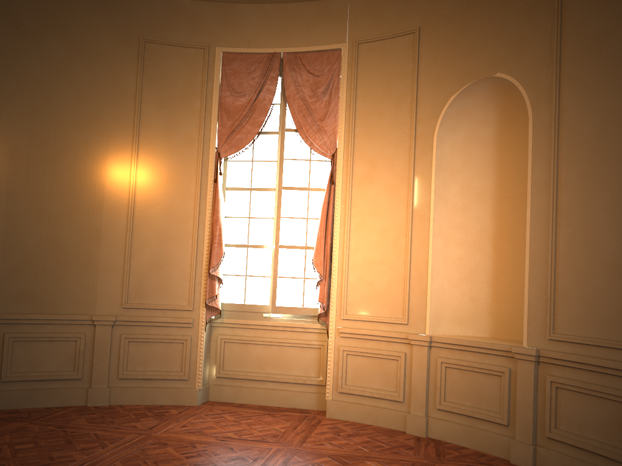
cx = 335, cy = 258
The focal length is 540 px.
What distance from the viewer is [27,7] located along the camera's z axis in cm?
518

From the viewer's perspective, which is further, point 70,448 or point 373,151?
point 373,151

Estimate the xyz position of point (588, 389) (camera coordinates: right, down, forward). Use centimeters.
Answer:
(172, 90, 367)

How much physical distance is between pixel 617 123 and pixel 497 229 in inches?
60.2

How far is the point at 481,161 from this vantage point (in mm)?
5046

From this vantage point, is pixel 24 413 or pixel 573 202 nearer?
pixel 573 202

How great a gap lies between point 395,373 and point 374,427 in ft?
1.75

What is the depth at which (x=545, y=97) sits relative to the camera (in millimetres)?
4172

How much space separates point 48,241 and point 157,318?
4.17 ft

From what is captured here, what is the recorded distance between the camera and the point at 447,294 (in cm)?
497

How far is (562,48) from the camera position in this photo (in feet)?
13.4

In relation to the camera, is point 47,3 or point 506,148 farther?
point 47,3

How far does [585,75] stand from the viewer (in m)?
3.88

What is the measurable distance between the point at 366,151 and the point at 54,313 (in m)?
3.43

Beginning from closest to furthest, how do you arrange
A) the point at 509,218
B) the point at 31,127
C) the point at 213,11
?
the point at 509,218
the point at 31,127
the point at 213,11

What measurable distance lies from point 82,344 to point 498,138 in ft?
14.6

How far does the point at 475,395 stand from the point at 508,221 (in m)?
1.57

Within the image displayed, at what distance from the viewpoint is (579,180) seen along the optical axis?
3.86 meters

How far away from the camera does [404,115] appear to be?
16.9 feet

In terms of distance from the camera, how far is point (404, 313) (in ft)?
16.3

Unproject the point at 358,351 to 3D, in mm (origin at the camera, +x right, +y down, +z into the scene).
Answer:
(219, 897, 5180)

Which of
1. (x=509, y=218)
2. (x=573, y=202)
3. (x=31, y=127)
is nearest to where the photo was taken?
(x=573, y=202)

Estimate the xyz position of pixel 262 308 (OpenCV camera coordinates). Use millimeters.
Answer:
(-779, 540, 5734)
